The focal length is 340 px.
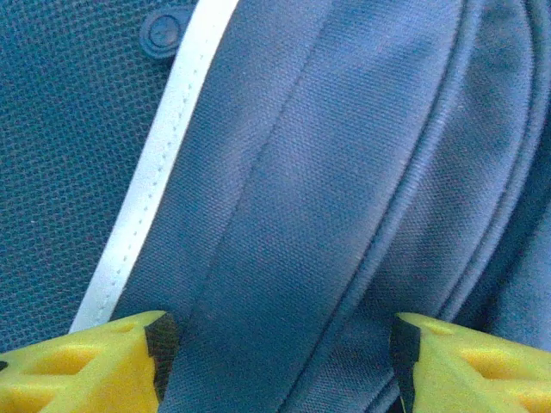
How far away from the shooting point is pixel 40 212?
0.301 feet

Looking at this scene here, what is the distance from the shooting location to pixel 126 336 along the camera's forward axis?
0.074m

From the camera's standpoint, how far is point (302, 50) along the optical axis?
0.269 ft

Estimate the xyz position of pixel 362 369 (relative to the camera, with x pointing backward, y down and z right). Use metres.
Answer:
(-0.095, 0.047, 0.025)

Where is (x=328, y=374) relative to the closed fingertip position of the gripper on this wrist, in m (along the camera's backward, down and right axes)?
(-0.002, 0.014, 0.014)

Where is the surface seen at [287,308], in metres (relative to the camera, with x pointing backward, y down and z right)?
(-0.088, 0.027, 0.003)

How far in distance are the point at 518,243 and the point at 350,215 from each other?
1.82 inches

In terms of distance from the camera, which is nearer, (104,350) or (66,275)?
(104,350)

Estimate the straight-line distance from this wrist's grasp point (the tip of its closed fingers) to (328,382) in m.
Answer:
0.022

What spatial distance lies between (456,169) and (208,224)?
66 mm

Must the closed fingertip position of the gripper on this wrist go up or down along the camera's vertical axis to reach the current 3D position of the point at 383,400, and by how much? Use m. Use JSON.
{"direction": "down", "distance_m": 0.023}

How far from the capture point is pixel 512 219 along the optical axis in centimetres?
8.7

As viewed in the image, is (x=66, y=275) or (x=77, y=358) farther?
(x=66, y=275)

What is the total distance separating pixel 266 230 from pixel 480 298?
6.3 centimetres

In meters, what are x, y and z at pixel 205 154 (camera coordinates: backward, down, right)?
(-0.086, -0.013, -0.018)

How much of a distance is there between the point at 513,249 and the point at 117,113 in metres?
0.112

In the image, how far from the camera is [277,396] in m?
0.093

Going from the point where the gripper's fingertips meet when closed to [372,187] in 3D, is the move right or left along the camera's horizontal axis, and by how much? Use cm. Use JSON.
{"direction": "right", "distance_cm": 2.3}

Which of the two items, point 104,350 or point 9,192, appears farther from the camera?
point 9,192

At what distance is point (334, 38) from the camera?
3.21 inches

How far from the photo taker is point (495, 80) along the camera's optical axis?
8.3cm

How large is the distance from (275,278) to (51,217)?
6.4 centimetres

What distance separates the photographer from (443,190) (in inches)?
3.39

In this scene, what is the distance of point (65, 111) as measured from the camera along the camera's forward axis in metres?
0.090

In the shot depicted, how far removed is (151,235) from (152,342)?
0.027 meters
